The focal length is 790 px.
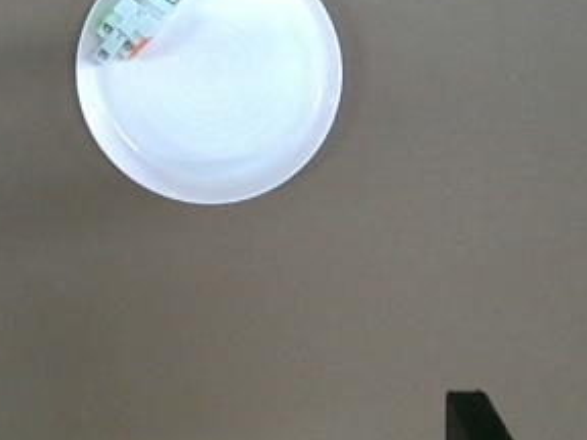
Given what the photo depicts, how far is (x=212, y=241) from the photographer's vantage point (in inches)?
23.35

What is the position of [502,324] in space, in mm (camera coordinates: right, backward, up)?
(160, -627, -79)

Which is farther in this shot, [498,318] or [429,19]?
[498,318]

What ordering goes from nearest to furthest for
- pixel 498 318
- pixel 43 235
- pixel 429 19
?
pixel 429 19 < pixel 43 235 < pixel 498 318

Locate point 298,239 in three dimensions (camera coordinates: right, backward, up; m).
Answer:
(0.003, -0.596, -0.013)

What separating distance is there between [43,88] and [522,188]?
35.8 cm

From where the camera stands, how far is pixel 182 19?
21.25 inches

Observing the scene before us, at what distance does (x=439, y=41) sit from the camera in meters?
0.555

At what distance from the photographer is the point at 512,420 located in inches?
25.75

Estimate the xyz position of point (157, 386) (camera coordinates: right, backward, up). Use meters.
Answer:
(-0.106, -0.628, -0.127)

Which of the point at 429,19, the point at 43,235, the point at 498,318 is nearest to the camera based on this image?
the point at 429,19

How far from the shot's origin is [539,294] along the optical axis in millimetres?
621

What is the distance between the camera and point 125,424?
637mm

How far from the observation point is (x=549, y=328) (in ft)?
2.068

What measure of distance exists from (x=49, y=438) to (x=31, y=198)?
0.197 meters

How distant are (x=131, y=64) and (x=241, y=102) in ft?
0.271

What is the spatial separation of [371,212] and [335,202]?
29 millimetres

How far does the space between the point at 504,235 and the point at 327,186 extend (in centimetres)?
14.0

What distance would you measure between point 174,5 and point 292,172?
144 millimetres

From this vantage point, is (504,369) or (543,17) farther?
(504,369)

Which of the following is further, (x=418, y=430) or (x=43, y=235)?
(x=418, y=430)

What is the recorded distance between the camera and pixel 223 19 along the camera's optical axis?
0.541 m

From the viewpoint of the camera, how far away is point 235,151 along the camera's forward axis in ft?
1.874
